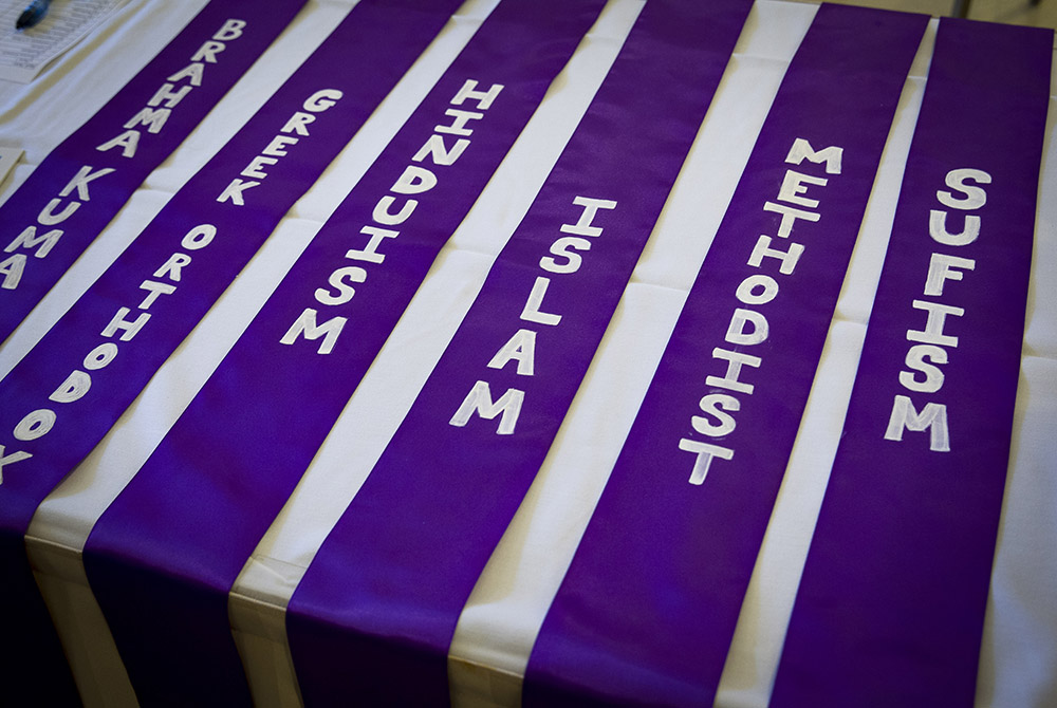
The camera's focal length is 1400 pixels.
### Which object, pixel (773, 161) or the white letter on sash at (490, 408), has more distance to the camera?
pixel (773, 161)

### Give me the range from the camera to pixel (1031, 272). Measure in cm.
113.6 cm

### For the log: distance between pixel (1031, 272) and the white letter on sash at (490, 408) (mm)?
456 mm

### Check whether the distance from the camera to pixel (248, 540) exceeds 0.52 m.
yes

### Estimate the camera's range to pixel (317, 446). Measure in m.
1.044 m

